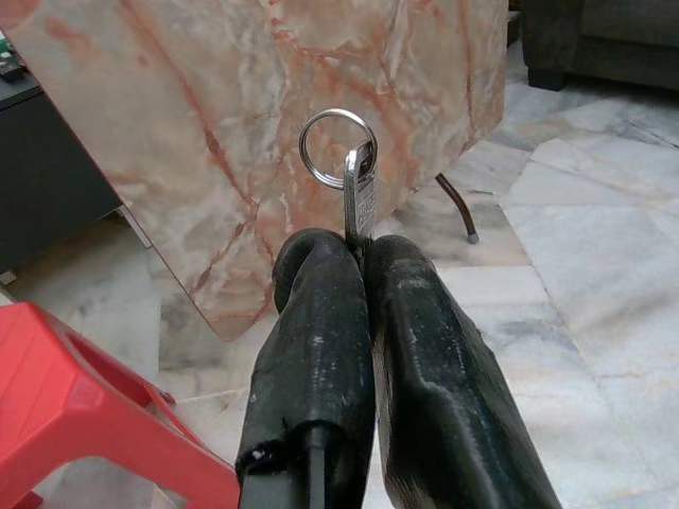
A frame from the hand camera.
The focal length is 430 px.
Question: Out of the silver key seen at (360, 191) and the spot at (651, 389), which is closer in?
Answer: the silver key seen at (360, 191)

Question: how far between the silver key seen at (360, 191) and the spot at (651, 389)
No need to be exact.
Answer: 94 cm

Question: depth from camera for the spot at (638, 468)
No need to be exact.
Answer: 70 cm

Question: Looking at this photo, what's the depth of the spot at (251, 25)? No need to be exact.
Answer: 56 cm

